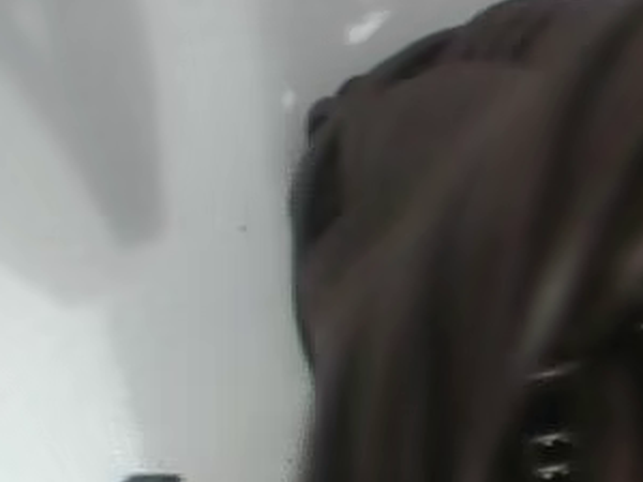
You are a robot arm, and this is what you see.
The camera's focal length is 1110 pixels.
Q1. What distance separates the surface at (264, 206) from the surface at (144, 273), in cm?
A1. 2

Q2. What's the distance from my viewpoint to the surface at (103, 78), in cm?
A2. 14

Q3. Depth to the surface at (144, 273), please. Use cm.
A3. 15

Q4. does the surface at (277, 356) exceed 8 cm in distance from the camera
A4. Yep

